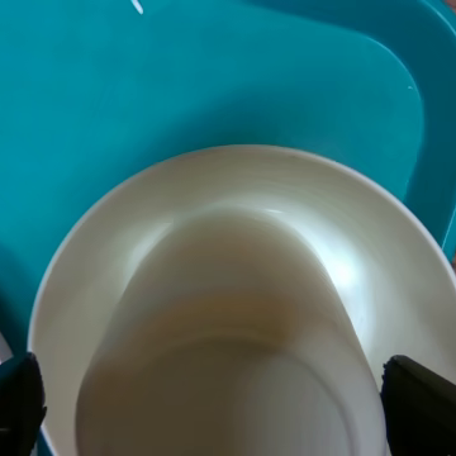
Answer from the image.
[INFO] gripper tip distance to the small plate at (241,166): 55 mm.
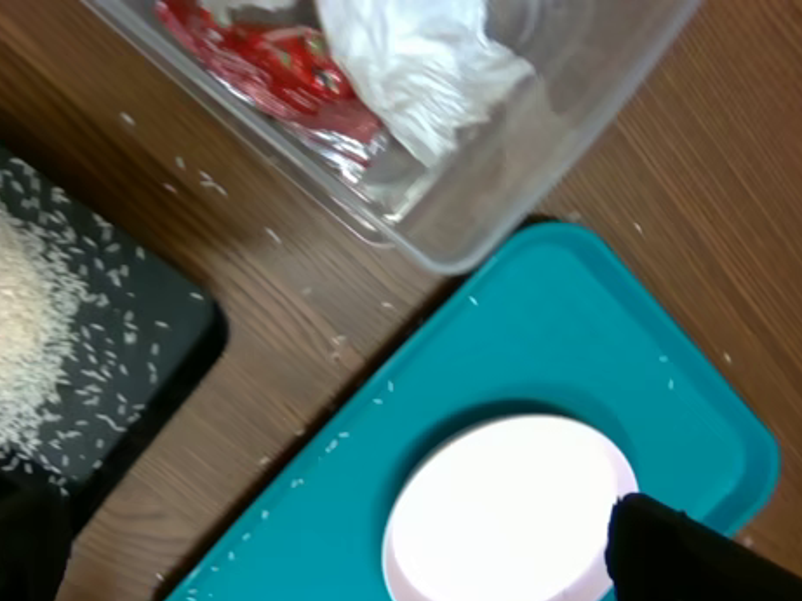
[INFO] gripper tip distance to the teal tray at (554,340): 314 mm.
